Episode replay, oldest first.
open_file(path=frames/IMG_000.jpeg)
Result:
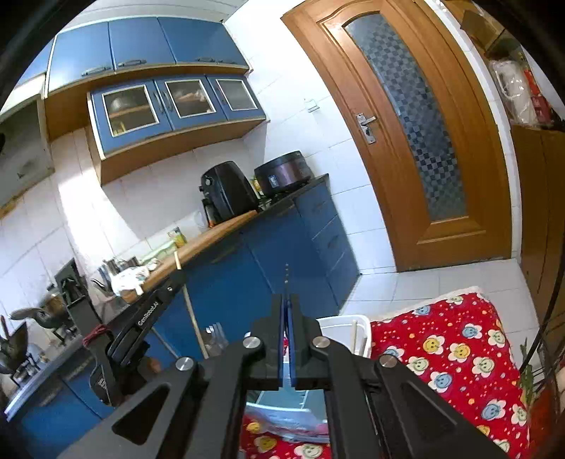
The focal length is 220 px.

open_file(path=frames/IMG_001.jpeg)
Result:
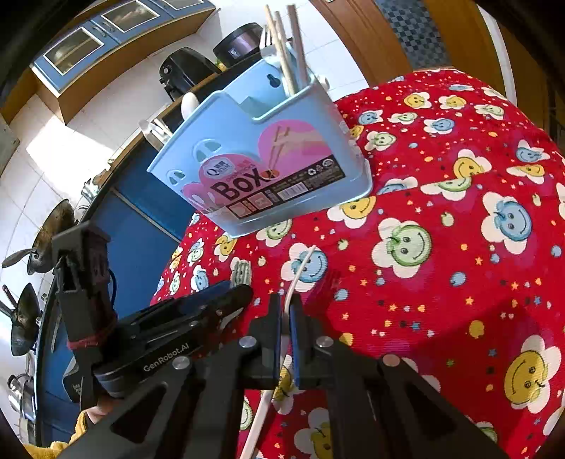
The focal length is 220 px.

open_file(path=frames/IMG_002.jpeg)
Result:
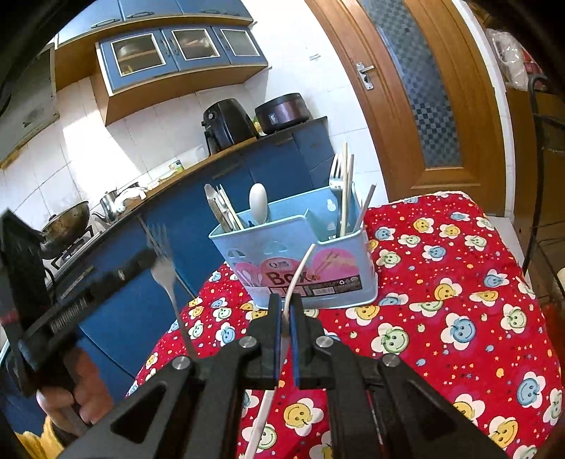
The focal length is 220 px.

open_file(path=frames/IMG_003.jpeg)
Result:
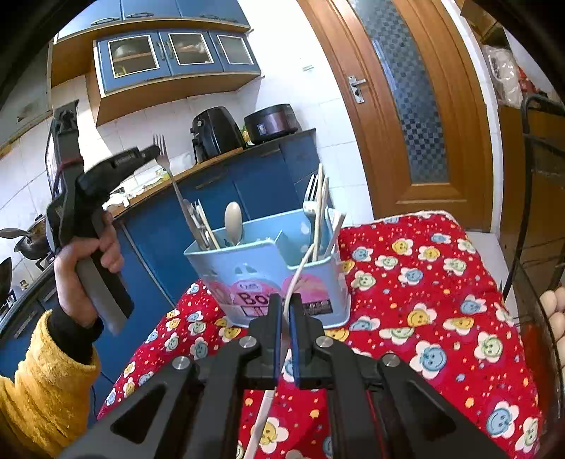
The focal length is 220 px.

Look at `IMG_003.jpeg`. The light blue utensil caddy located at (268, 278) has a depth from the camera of 24 centimetres.
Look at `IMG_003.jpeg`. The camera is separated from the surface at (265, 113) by 109 centimetres.
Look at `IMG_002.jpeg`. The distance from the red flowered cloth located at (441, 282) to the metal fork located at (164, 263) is 31 centimetres.
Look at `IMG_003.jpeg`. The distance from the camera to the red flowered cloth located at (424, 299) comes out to 23 centimetres.
